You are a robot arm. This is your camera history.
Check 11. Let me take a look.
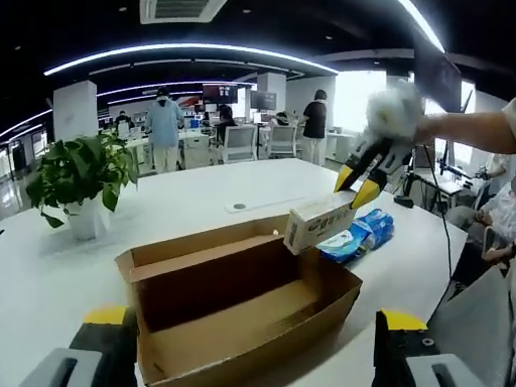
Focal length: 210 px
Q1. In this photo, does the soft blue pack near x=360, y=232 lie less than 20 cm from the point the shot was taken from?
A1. No.

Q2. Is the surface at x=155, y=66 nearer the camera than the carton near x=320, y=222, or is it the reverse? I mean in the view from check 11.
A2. The carton near x=320, y=222.

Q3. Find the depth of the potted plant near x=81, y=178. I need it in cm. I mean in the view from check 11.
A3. Roughly 35.2 cm.

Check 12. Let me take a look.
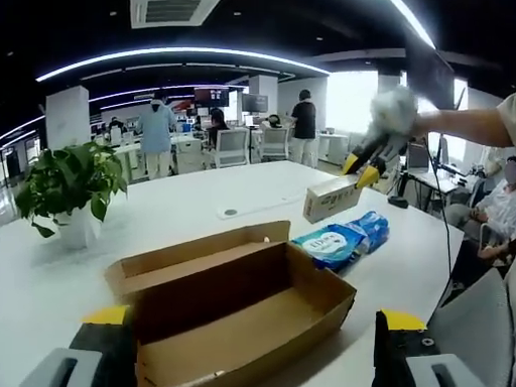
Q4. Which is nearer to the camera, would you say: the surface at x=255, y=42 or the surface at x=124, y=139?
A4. The surface at x=255, y=42.

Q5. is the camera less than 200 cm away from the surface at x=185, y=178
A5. Yes.

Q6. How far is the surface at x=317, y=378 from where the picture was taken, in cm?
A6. Roughly 19.0 cm.

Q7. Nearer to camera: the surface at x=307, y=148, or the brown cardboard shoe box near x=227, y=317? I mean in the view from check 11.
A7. The brown cardboard shoe box near x=227, y=317.

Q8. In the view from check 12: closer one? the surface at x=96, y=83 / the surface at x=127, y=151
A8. The surface at x=127, y=151.

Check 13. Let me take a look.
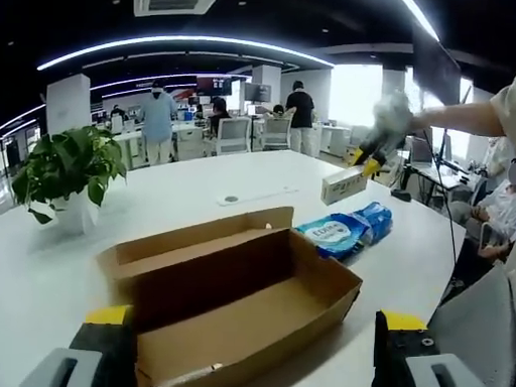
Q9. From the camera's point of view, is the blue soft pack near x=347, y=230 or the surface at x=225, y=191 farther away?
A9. The surface at x=225, y=191.

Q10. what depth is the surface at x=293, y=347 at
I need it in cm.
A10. Roughly 19.4 cm.

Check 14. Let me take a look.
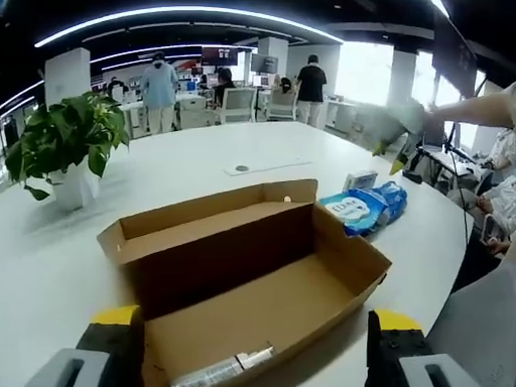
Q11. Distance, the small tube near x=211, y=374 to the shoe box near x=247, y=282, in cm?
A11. Roughly 14.8 cm.

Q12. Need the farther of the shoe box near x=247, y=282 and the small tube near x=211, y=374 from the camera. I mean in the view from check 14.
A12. The shoe box.

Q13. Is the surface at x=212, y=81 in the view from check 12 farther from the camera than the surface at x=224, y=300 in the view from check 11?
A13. Yes.

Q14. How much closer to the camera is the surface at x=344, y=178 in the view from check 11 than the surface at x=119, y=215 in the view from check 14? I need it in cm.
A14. 11.1 cm.

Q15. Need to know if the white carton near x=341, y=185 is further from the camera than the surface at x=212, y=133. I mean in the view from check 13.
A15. No.

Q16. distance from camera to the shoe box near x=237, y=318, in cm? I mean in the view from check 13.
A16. Roughly 26.8 cm.

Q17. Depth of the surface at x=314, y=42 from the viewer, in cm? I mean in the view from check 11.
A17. Roughly 352.1 cm.

